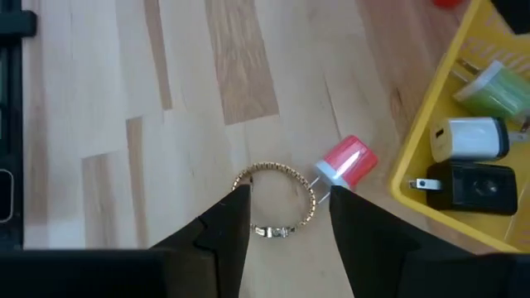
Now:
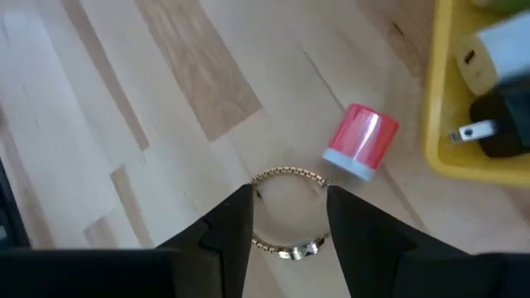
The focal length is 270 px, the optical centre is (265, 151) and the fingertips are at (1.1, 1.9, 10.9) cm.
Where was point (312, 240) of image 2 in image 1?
[284, 226]
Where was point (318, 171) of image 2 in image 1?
[306, 176]
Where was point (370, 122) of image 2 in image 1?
[360, 153]
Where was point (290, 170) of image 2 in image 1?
[285, 169]
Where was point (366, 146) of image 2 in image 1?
[350, 169]
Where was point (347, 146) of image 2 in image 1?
[337, 164]
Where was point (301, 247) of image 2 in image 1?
[274, 229]
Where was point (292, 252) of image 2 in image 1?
[266, 230]
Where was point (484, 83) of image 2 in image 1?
[442, 154]
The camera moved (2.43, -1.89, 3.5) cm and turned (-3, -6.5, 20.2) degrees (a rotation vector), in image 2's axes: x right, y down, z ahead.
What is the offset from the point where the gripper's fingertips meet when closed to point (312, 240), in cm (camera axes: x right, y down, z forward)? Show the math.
In image 1: (284, 226)
Lens distortion: small
With the camera's turn undone = (284, 226) rotated by (3, 6.5, -20.2) degrees = (337, 196)
Disparity in y = 196 - 240 = -44 px
Pixels from centre = 196 - 151 = 45 px
Depth = (focal length * move down - pixels from centre * move ahead) / disparity = (270 * (-1.89) - 45 * 3.5) / (-44) = (-510.3 - 157.5) / (-44) = -667.8 / (-44) = 15.2 cm
Right of the camera = (x - centre x) * depth / focal length = (312 - 265) * 15.2 / 270 = 2.6 cm
Down from the camera = (y - centre y) * depth / focal length = (240 - 151) * 15.2 / 270 = 5.0 cm
From the fingertips = (right, down, depth) - fingertips = (2.6, 5.0, 15.2) - (1.1, 1.9, 10.9) = (1.5, 3.1, 4.3) cm
Between the fingers? no
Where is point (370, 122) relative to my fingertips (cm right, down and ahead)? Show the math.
In image 1: (360, 153)
Lens distortion: small
With the camera's turn undone = (360, 153) rotated by (3, 6.5, -20.2) degrees = (388, 99)
Disparity in y = 99 - 122 = -23 px
Pixels from centre = 99 - 151 = -52 px
Depth = (focal length * move down - pixels from centre * move ahead) / disparity = (270 * (-1.89) - (-52) * 3.5) / (-23) = (-510.3 - (-182)) / (-23) = -328.3 / (-23) = 14.3 cm
Right of the camera = (x - centre x) * depth / focal length = (370 - 265) * 14.3 / 270 = 5.6 cm
Down from the camera = (y - centre y) * depth / focal length = (122 - 151) * 14.3 / 270 = -1.5 cm
From the fingertips = (right, down, depth) - fingertips = (5.6, -1.5, 14.3) - (1.1, 1.9, 10.9) = (4.5, -3.4, 3.4) cm
Between the fingers? no
